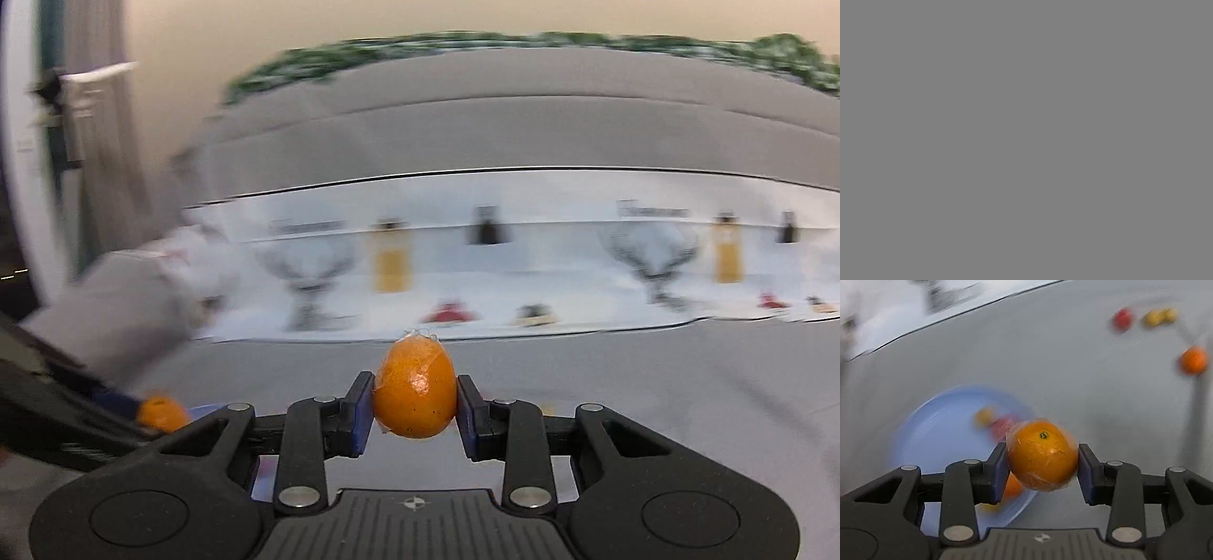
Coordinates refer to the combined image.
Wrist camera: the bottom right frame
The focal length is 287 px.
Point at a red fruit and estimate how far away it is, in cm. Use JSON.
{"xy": [1122, 318], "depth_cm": 41.8}
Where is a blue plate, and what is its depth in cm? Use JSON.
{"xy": [938, 432], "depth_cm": 35.6}
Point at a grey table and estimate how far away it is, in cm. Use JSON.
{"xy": [1091, 374], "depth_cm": 39.0}
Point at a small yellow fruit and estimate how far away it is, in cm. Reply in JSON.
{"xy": [984, 416], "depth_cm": 35.3}
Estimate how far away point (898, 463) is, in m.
0.321
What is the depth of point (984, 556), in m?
0.051
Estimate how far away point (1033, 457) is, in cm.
12.8
